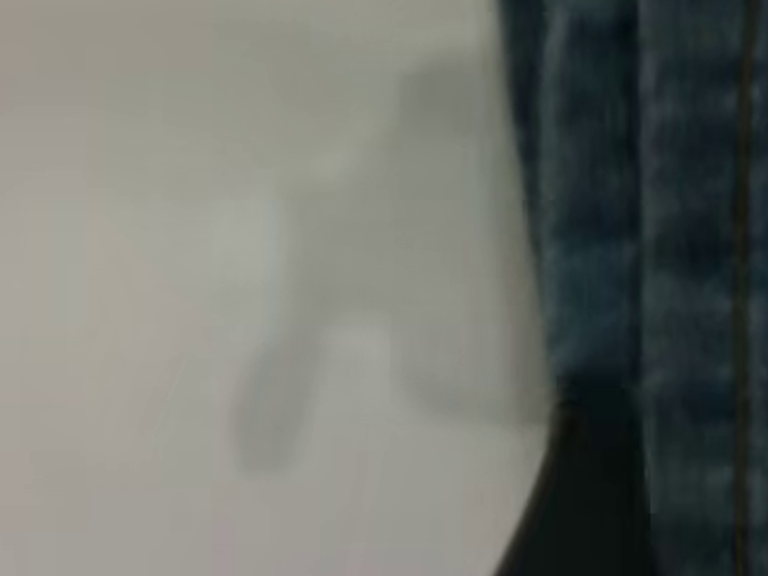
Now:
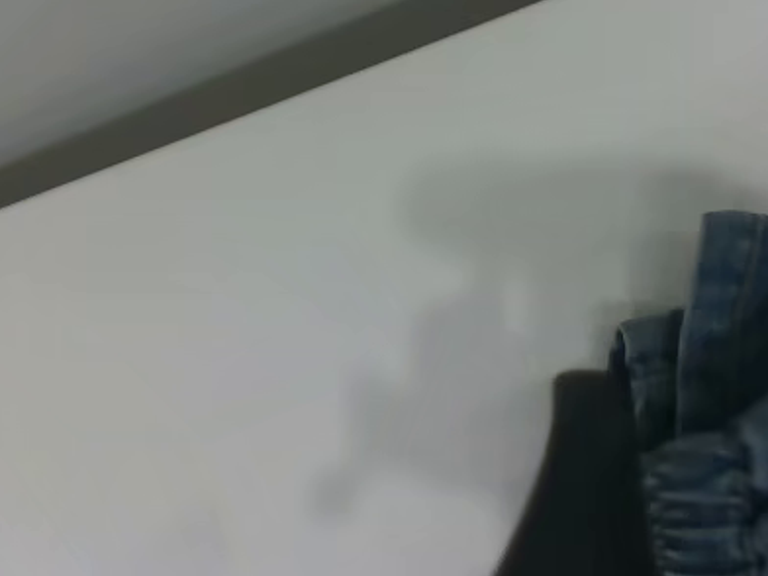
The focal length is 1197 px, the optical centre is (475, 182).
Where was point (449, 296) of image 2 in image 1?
out of view
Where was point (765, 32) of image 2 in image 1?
out of view
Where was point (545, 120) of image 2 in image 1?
out of view
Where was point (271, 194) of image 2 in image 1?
out of view
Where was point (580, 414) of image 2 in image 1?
on the gripper
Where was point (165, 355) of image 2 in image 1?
out of view
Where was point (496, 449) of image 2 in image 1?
out of view
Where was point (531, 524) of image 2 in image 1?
on the gripper
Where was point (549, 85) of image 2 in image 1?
out of view
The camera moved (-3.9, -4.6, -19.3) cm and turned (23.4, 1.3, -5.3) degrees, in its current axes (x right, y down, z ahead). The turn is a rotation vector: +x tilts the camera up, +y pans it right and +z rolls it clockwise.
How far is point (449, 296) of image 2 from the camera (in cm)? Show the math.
Match in image 1: out of view, so can't triangulate
Depth ≈ 36.8 cm
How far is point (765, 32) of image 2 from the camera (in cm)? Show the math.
Match in image 1: out of view, so can't triangulate
Depth ≈ 38.7 cm
